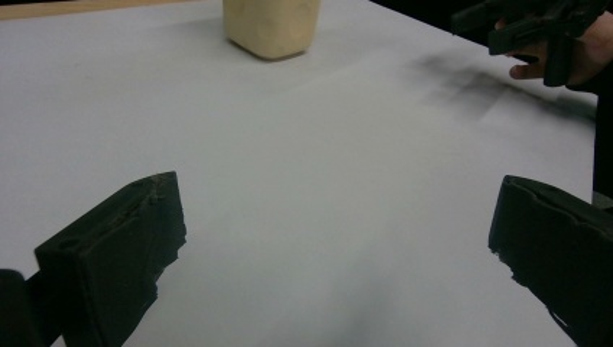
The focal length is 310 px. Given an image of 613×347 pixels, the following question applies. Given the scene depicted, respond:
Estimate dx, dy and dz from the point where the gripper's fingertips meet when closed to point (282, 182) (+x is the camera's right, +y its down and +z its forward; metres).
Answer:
(-0.025, -0.001, 0.094)

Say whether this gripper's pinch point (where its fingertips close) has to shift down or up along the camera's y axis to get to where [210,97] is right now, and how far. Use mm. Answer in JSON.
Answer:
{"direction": "up", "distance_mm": 72}

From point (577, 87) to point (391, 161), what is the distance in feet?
1.015

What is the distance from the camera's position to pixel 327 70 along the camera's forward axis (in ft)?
1.137

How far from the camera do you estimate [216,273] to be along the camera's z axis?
0.505 feet

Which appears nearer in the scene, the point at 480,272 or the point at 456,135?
the point at 480,272

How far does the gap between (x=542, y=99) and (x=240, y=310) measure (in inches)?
17.96

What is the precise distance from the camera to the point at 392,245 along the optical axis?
7.40 inches

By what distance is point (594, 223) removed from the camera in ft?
0.200

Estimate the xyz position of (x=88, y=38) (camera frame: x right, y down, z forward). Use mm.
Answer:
(-211, -131, 301)

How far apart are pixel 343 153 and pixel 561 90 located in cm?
40.4

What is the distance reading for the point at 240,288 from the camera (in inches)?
5.95

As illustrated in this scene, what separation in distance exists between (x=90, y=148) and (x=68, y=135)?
20mm

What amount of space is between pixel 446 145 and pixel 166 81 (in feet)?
0.826

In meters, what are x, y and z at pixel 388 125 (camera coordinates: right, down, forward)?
(0.074, -0.045, 0.286)

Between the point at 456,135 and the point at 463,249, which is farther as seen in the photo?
the point at 456,135

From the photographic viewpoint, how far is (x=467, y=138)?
296 mm

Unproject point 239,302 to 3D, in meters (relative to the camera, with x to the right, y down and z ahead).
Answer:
(-0.031, 0.060, 0.146)

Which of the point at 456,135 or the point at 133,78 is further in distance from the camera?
the point at 456,135

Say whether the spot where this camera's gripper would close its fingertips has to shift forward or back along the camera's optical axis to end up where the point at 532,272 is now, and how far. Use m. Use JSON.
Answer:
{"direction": "back", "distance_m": 0.041}

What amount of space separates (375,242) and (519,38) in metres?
0.262

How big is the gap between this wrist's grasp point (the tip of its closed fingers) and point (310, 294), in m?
0.068

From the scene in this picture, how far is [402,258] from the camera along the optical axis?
0.598 ft

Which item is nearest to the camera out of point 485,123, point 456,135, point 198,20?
point 456,135

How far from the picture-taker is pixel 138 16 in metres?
0.360

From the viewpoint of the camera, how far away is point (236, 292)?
0.489 feet

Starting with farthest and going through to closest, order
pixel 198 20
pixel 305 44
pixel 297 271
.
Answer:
pixel 198 20 > pixel 305 44 > pixel 297 271
